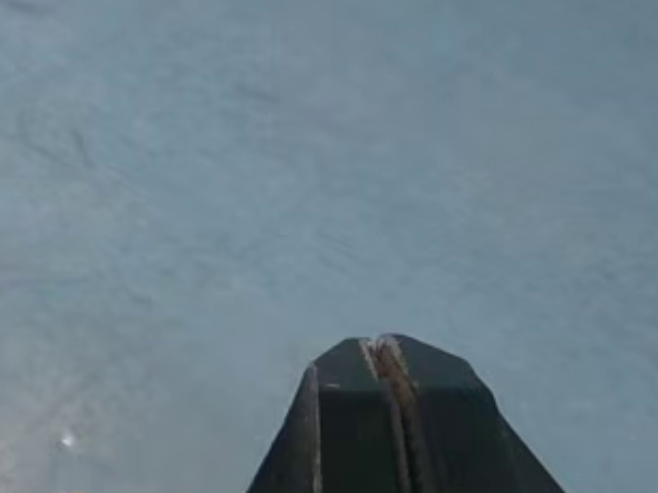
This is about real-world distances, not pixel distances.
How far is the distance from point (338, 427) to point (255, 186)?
0.151 metres

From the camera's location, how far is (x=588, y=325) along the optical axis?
195 millimetres

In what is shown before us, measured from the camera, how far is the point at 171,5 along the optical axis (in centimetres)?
26.2

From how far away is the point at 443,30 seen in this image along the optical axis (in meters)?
0.258

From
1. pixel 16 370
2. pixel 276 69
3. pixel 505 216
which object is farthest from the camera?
pixel 276 69

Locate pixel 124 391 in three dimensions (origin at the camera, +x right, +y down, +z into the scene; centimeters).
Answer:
(-4.4, 3.2, 18.2)

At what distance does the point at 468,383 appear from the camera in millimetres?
81

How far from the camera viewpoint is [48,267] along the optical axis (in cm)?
20.1

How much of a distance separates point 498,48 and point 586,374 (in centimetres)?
10.9

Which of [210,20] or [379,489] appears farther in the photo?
[210,20]

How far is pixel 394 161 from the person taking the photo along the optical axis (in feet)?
0.740

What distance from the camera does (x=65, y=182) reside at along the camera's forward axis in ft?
0.716

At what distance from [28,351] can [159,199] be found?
0.169ft

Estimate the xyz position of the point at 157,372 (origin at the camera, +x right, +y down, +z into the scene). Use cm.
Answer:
(-3.8, 2.8, 18.5)

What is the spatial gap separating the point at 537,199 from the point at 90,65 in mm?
132

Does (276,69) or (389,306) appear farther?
(276,69)

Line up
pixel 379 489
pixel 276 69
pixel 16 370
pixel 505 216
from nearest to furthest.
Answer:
pixel 379 489 < pixel 16 370 < pixel 505 216 < pixel 276 69

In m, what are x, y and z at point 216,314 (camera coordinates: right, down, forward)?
(-0.026, 0.016, 0.195)

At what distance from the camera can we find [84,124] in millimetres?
231

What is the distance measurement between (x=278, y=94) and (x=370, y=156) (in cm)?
3.4

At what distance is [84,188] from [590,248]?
0.128 m

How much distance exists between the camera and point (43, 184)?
218 mm

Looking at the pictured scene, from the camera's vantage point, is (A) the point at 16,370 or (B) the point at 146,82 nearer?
(A) the point at 16,370
